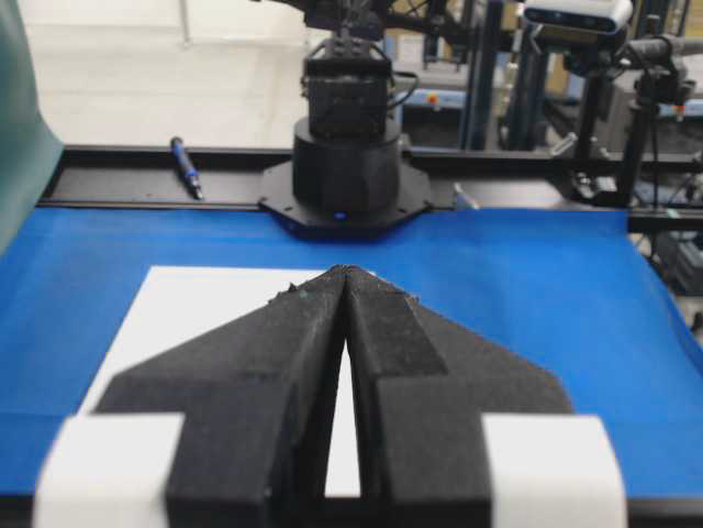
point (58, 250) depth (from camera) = 75.2 cm.
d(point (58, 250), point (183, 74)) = 363.1 cm.
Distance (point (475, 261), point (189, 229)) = 31.6 cm.
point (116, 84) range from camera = 396.0 cm.
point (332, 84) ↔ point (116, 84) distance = 355.8 cm.
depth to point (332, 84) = 74.1 cm.
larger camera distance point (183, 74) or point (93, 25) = Point (93, 25).
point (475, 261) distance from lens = 75.0 cm.
